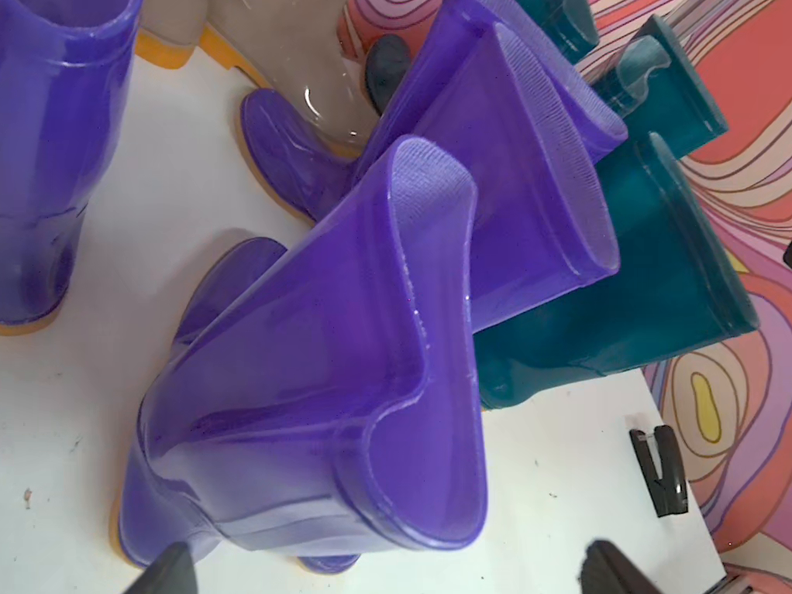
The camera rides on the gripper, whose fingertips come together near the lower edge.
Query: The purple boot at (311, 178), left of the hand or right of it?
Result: That's left.
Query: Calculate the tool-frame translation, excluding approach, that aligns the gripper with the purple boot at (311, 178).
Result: Move the gripper 7.2 cm to the left and 5.2 cm down.
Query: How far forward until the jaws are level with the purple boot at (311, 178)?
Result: Estimated 41.0 cm.
